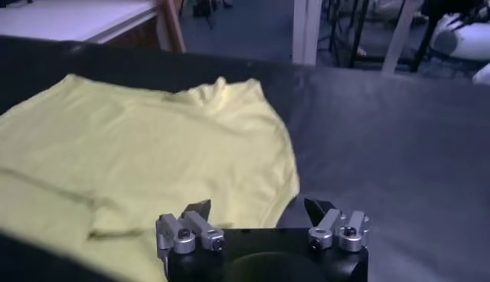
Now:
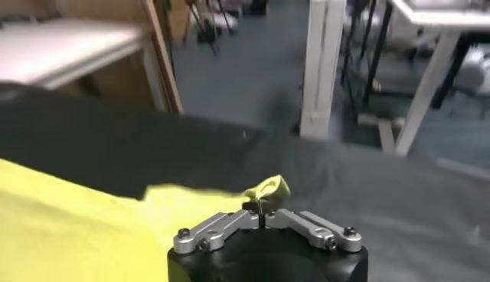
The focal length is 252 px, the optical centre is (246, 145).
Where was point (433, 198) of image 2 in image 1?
[360, 97]
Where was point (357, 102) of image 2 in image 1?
[344, 65]
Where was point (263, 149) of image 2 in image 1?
[256, 78]
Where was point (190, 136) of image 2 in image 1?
[205, 72]
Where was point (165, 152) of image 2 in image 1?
[189, 81]
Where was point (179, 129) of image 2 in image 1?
[196, 68]
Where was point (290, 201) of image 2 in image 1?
[273, 102]
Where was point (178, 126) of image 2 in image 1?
[195, 67]
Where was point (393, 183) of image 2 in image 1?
[337, 91]
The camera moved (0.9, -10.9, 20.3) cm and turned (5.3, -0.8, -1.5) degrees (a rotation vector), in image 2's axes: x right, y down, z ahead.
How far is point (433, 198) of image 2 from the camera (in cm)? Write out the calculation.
In image 1: (360, 97)
Lens distortion: small
Without the rotation = (360, 97) rotated by (-5.3, 0.8, 1.5) degrees = (364, 124)
Disparity in y = 124 - 198 = -74 px
Pixels from centre = 124 - 145 = -21 px
Depth = (focal length × move down - pixels from centre × move ahead) / disparity = (252 × (-10.9) - (-21) × 20.3) / (-74) = (-2746.8 - (-426.3)) / (-74) = -2320.5 / (-74) = 31.4 cm
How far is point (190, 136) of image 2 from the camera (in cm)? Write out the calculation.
In image 1: (205, 72)
Lens distortion: small
Without the rotation = (205, 72) rotated by (-5.3, 0.8, 1.5) degrees = (211, 96)
Disparity in y = 96 - 136 = -40 px
Pixels from centre = 96 - 145 = -49 px
Depth = (focal length × move down - pixels from centre × move ahead) / disparity = (252 × (-10.9) - (-49) × 20.3) / (-40) = (-2746.8 - (-994.7)) / (-40) = -1752.1 / (-40) = 43.8 cm
